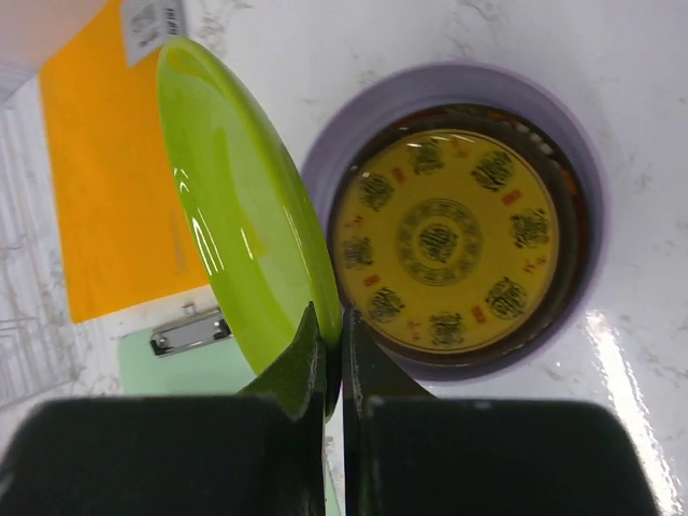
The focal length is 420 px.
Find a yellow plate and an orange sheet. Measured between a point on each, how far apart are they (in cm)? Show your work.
Yellow plate: at (449, 253), depth ~ 26.2 cm
Orange sheet: at (130, 255), depth ~ 42.0 cm
Offset in the image plane ~ 27.9 cm
Depth offset = 42.0 - 26.2 = 15.8 cm
Distance = sqrt(offset in the image plane**2 + depth offset**2) = sqrt(27.9**2 + 15.8**2) = 32.1 cm
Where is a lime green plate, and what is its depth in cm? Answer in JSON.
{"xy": [256, 231], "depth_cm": 19.4}
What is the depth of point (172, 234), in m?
0.378
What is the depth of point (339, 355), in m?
0.103
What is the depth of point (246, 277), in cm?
21.4
